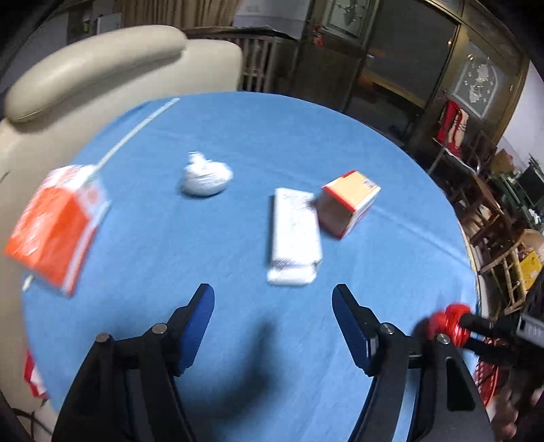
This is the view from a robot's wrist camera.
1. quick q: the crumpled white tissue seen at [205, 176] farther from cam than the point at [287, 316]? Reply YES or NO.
YES
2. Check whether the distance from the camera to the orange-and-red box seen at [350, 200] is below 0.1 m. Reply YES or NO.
NO
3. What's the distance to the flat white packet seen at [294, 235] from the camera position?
0.221 m
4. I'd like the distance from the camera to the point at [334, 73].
1.539 m
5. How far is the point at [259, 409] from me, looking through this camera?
0.129 m
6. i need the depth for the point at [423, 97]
1.593 m
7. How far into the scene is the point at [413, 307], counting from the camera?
0.208 m
